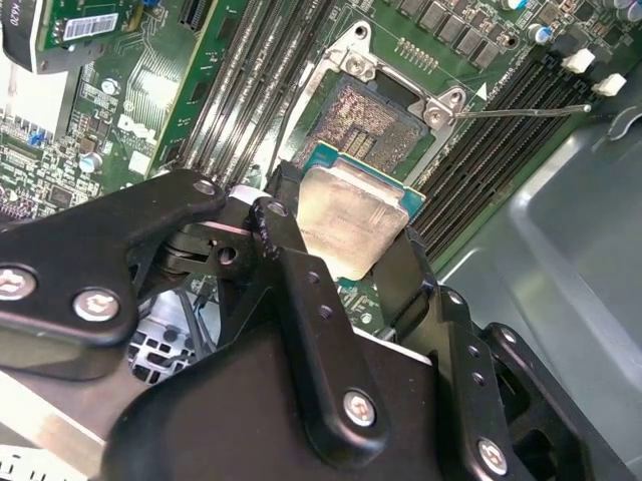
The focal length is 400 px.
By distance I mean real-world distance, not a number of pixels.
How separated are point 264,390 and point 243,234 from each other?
0.05 meters

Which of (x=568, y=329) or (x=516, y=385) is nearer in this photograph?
(x=516, y=385)

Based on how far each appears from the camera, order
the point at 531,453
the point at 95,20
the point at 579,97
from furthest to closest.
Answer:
the point at 579,97 > the point at 95,20 > the point at 531,453

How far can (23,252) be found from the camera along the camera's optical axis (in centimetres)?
6.2

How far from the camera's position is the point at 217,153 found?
211 millimetres

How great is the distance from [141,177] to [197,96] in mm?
68

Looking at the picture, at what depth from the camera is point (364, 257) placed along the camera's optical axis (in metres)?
0.15

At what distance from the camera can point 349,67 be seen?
0.18 metres

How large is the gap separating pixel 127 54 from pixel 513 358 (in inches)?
7.99

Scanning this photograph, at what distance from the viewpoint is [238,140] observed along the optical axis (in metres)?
0.21

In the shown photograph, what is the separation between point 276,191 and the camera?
0.13 meters

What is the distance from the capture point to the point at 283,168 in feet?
0.43

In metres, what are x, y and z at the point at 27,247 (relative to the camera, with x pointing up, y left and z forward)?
(-0.001, 0.047, 0.063)

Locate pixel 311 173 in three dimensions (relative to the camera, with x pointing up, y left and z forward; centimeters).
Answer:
(2.2, 0.3, 13.4)

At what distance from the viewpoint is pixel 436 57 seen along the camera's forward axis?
0.18 meters

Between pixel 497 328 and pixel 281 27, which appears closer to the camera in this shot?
pixel 497 328

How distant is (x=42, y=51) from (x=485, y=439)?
0.16 metres

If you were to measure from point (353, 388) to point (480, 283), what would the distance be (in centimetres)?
17.5

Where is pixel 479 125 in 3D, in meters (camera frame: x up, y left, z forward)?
(0.057, -0.082, 0.201)

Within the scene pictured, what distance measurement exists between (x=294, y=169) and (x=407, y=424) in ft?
0.29

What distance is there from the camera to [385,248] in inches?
6.00

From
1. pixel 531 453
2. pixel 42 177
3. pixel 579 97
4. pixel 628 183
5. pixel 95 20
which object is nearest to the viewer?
pixel 531 453

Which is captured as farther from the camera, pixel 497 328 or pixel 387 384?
pixel 497 328
